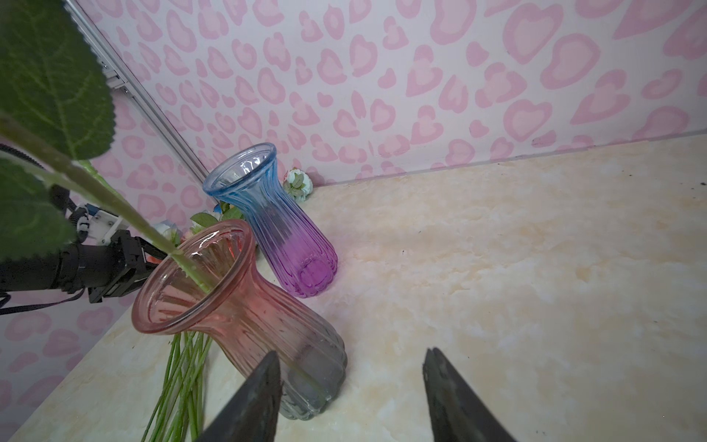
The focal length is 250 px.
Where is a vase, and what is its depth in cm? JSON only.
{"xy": [241, 183], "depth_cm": 27.9}
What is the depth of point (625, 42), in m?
0.35
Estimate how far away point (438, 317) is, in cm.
31.8
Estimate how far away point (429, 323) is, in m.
0.32
